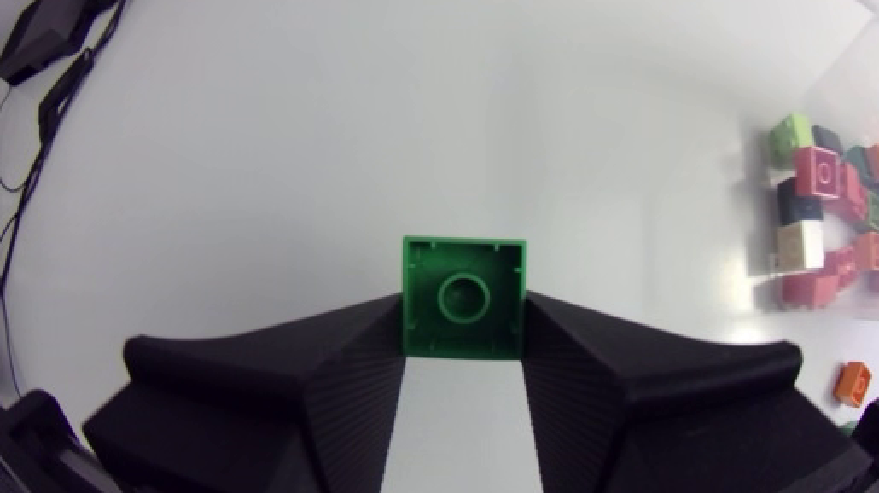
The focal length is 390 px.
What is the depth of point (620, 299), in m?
0.199
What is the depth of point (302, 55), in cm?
23.8
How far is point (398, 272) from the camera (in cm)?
20.3
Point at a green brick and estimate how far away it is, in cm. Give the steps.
Position in the image: (465, 289)
Opposite edges: (464, 239), (464, 357)
Span in pixels = 357 - 239 = 118 px
True span ≈ 3.2 cm
Distance = focal length × true span / span in pixels = 390 × 3.2 / 118 = 10.6 cm
